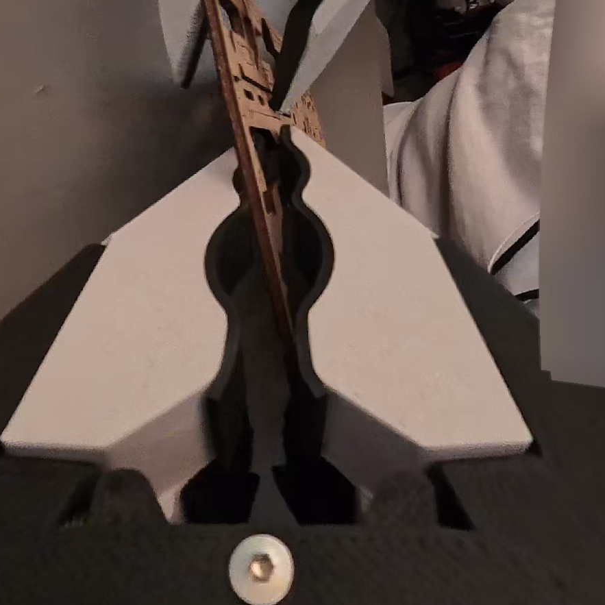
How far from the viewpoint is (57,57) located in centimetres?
15.7

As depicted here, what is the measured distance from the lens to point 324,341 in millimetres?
80

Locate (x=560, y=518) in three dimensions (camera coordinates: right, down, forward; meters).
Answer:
(0.027, 0.021, 0.065)

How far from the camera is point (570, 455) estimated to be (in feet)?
0.23

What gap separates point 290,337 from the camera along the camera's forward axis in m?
0.11

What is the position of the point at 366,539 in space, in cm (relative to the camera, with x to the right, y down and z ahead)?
(0.6, 2.1, 5.9)

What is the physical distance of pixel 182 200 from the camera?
10.4 cm

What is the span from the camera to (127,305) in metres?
0.08

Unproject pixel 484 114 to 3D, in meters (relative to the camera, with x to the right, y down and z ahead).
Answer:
(0.123, -0.131, 0.358)

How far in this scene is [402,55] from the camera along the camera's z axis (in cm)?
199.0

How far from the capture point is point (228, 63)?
10.0 centimetres

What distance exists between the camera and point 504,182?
0.34 meters
